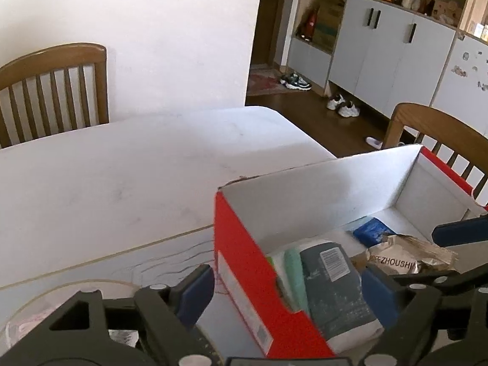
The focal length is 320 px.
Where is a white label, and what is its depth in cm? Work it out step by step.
Pixel: (332, 259)
Edges: (328, 249), (341, 277)
Size in the image = √((341 - 328)² + (277 - 249)²) = 31 px
True size ≈ 3.0 cm
Depth = focal length × true size / size in the image = 320 × 3.0 / 31 = 31.0 cm
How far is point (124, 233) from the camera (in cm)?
32.8
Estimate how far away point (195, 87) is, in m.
1.207
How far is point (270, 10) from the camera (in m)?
2.698
